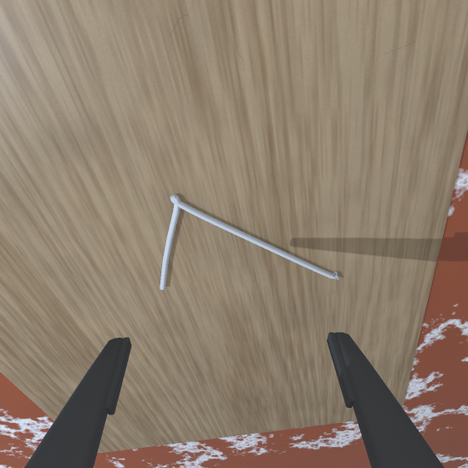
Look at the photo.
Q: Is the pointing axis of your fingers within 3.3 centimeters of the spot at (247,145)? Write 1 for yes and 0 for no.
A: 0
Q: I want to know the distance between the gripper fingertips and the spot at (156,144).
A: That's about 9.8 centimeters.
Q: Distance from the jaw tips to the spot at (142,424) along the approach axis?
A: Estimated 6.9 centimeters.
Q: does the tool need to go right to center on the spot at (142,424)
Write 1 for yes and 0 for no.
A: 0
